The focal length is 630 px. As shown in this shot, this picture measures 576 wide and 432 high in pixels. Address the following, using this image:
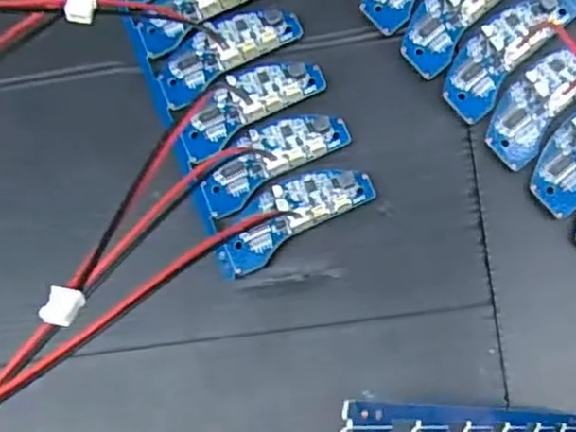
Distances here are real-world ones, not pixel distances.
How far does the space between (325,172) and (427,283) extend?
6.2 cm

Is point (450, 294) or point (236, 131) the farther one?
point (236, 131)

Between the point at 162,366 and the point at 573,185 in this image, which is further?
the point at 162,366

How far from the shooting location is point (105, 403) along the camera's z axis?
0.877ft

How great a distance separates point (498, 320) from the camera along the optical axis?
0.240 metres

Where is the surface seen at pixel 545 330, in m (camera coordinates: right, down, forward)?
(0.103, 0.045, 0.239)

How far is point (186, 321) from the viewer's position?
26.6 cm

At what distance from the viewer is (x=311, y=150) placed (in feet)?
0.869

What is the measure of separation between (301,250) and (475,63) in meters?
0.104

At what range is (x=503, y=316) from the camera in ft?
0.789

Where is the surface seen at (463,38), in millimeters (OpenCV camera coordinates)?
(73, -73, 263)

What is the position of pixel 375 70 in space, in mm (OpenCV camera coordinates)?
(38, -61, 271)

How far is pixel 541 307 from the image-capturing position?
9.48 inches

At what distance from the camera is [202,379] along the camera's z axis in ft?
0.858

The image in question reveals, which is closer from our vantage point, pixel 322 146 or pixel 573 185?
pixel 573 185

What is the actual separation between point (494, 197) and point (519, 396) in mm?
80

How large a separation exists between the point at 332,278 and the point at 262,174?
0.170ft

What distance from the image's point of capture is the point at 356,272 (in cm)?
25.7

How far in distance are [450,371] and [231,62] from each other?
158 millimetres

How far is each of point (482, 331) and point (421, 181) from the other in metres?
0.066

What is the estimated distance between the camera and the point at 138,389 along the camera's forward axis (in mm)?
266
